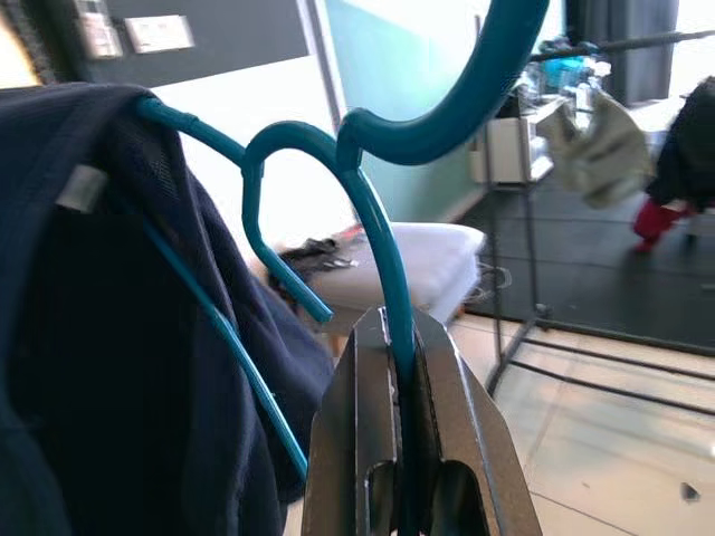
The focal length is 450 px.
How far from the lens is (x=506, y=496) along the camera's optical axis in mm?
61

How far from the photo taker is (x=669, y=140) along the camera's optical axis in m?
0.866

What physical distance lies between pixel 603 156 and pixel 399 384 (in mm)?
956

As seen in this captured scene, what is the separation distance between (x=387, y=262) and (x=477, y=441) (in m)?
0.033

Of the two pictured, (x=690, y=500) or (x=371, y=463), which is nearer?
(x=371, y=463)

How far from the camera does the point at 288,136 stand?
87mm

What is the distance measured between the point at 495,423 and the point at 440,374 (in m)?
0.011

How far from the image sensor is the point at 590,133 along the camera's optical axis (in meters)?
0.882

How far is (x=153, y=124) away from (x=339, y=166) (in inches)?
3.26

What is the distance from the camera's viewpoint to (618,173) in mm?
874

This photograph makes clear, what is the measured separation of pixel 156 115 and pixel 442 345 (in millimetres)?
99

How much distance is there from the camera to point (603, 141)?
87.3 centimetres

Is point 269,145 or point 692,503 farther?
point 692,503

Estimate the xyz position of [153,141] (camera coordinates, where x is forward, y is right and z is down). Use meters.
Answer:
(0.137, -0.062, -0.037)

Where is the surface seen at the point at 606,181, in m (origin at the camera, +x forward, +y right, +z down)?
(0.887, 0.490, -0.160)

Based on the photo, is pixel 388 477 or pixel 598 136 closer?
pixel 388 477

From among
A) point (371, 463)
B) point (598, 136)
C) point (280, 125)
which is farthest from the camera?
point (598, 136)

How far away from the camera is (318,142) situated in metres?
0.082

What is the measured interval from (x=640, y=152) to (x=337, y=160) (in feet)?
3.153

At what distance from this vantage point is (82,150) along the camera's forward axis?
0.370 feet

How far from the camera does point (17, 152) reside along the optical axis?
109 mm

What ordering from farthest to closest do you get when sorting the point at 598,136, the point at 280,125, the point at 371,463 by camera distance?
the point at 598,136 > the point at 280,125 > the point at 371,463

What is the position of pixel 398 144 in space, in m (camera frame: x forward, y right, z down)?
(0.067, 0.006, -0.018)
